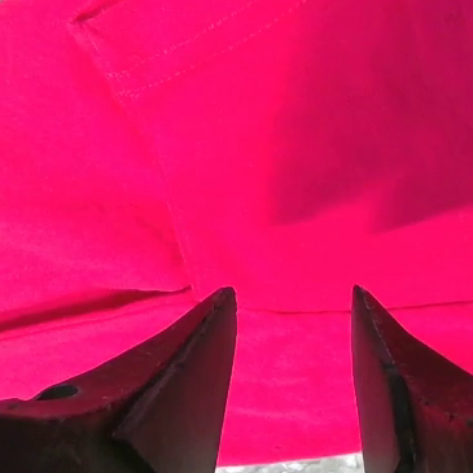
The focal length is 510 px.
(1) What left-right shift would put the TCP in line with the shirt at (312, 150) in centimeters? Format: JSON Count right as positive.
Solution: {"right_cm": 0.6}
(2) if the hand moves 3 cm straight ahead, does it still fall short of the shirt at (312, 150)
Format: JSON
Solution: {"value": true}
